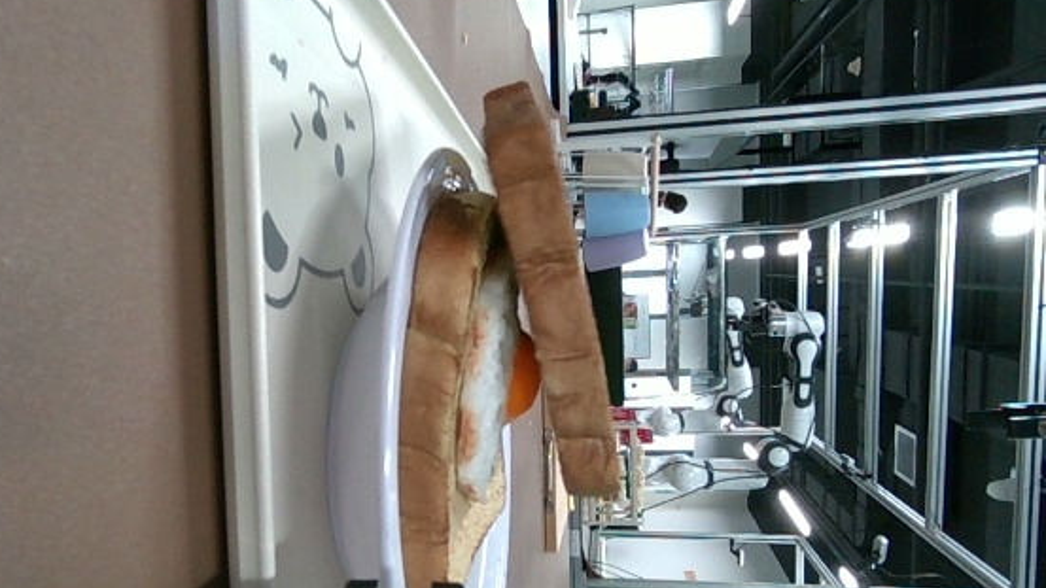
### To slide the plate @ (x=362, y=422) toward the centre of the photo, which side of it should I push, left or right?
left

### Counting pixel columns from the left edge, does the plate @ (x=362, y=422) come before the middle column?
yes

